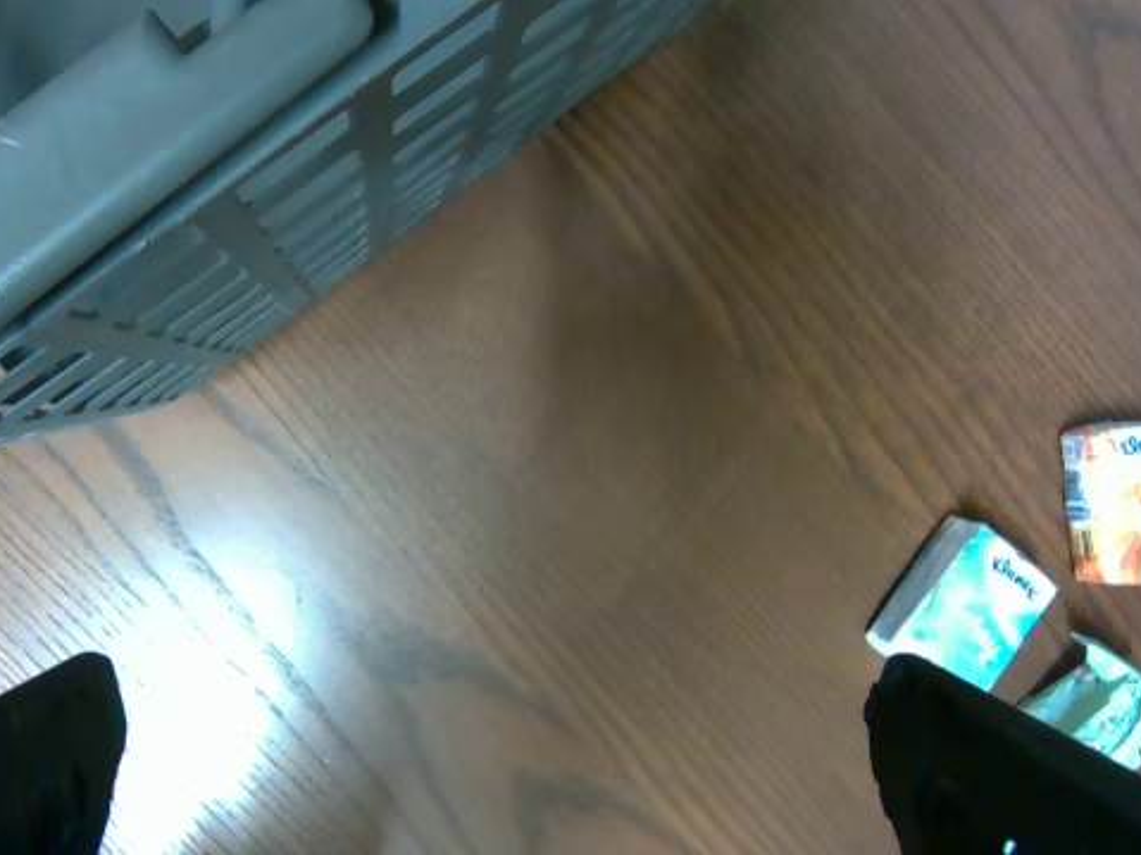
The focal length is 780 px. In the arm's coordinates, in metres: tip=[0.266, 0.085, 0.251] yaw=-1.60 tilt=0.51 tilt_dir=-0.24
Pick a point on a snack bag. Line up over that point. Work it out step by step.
Snack bag: at (1132, 460)
Going straight down, the gripper lands at: (422, 526)
Error right in the picture ≈ 0.326 m
Error up in the picture ≈ 0.032 m
Picture right, in the arm's axes = (cos(yaw), sin(yaw)) = (cos(-1.60), sin(-1.60)) = (-0.029, -1.000)
Picture up, in the arm's axes = (-sin(yaw), cos(yaw)) = (1.000, -0.029)
Move = error right × picture right + error up × picture up = 0.326 × (-0.029, -1.000) + 0.032 × (1.000, -0.029) = (0.023, -0.327) m
New position = tip + move = (0.266, 0.085) + (0.023, -0.327) = (0.289, -0.242) m
Distance to move = √(0.023² + (-0.327)²) = 0.328 m
Lined up before the move (within 0.02 m)? 0.328 ≥ 0.02, so no
